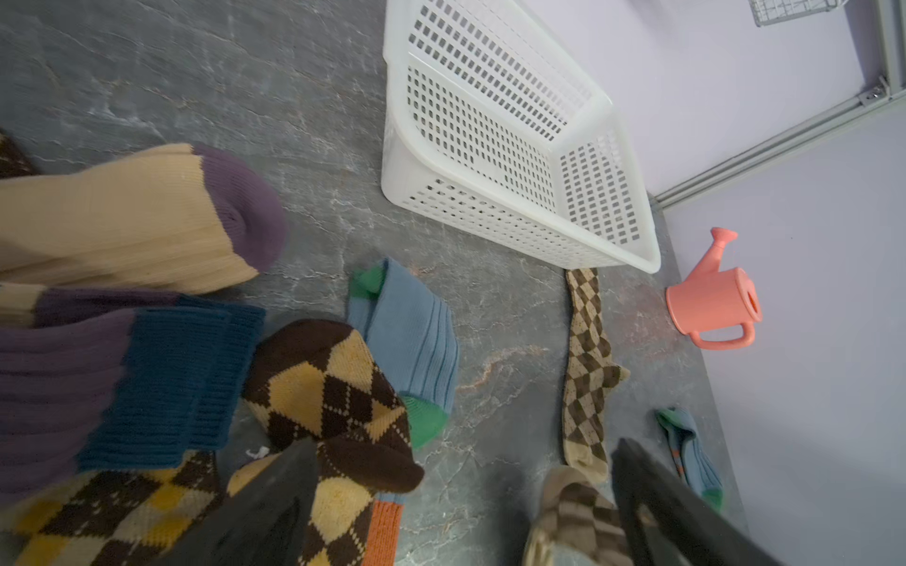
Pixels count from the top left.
Operator: Am I to the right of the blue-grey sock at [411, 332], meaning I should slide left? (yes/no)
Robot: yes
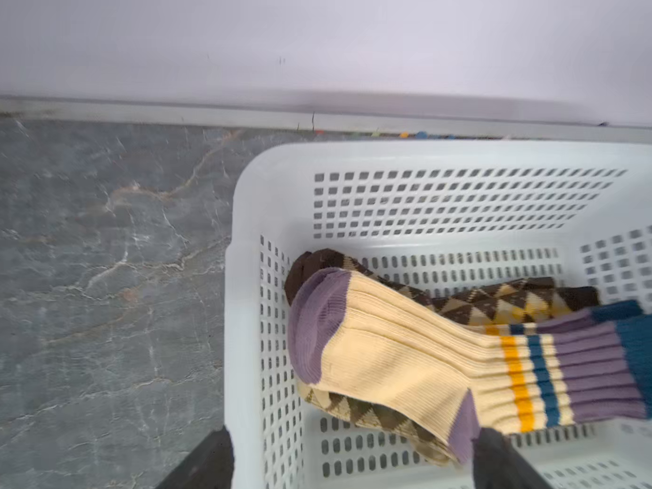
Operator: Am I to the right of the tan argyle sock at [361, 411], meaning I should slide left? (yes/no)
Robot: no
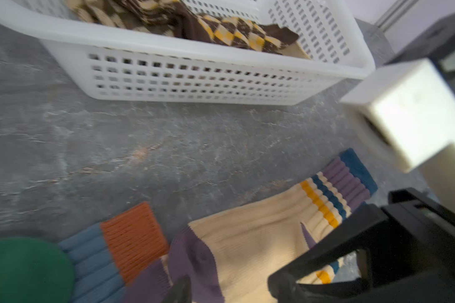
Operator: Am I to the right of the ribbed blue socks at [84, 275], meaning I should slide left? (yes/no)
Robot: yes
